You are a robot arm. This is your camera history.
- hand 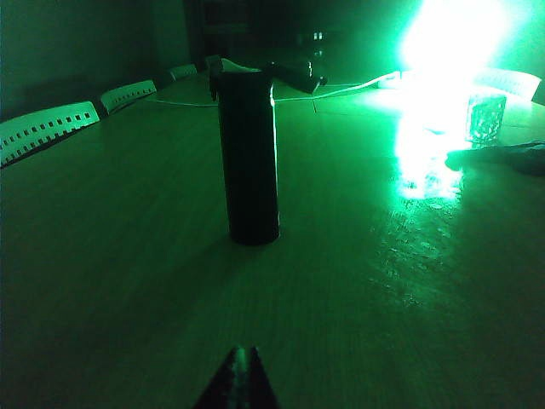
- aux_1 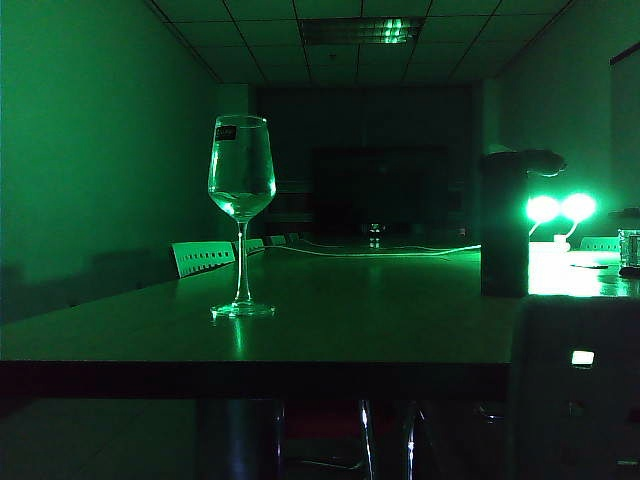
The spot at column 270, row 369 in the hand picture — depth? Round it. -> Estimated at 30 cm.
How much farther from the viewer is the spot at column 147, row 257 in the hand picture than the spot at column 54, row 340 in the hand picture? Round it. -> Around 12 cm, I think.
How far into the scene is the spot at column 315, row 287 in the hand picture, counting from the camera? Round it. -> About 38 cm.
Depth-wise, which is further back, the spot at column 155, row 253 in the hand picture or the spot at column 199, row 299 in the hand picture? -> the spot at column 155, row 253 in the hand picture
